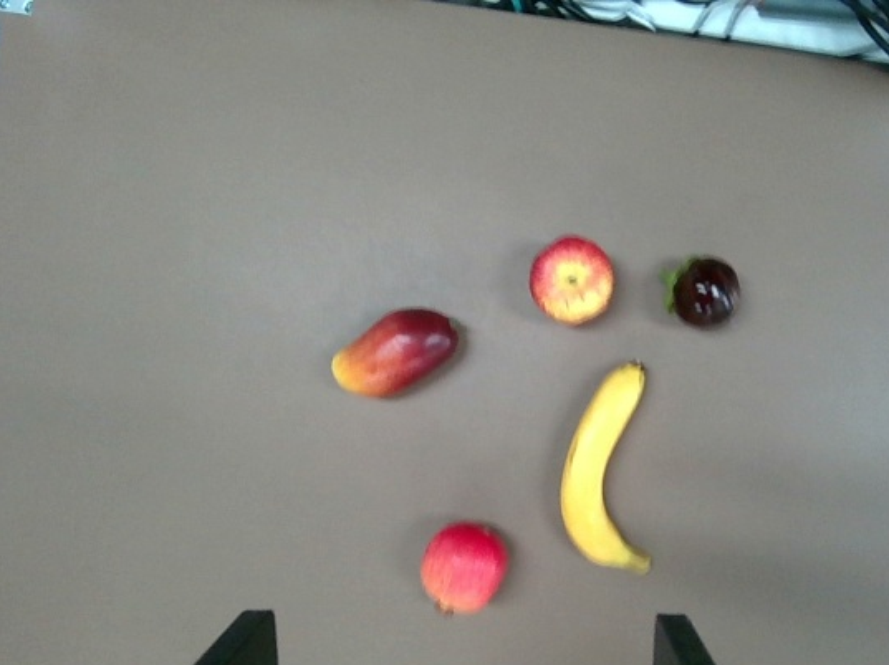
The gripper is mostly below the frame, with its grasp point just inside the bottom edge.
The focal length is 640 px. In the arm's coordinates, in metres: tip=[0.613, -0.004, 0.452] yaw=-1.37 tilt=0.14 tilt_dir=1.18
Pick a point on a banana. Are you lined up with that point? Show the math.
Banana: at (593, 533)
Going straight down, the gripper lands at: (552, 463)
Error right in the image ≈ 0.037 m
Error up in the image ≈ -0.060 m
Image right, in the arm's axes = (cos(yaw), sin(yaw)) = (cos(-1.37), sin(-1.37)) = (0.199, -0.980)
Image up, in the arm's axes = (-sin(yaw), cos(yaw)) = (0.980, 0.199)
Move = error right × image right + error up × image up = 0.037 × (0.199, -0.980) + (-0.060) × (0.980, 0.199) = (-0.051, -0.048) m
New position = tip + move = (0.613, -0.004) + (-0.051, -0.048) = (0.562, -0.052) m
Distance to move = √((-0.051)² + (-0.048)²) = 0.070 m
Lined up (within 0.02 m)? 0.070 ≥ 0.02, so no
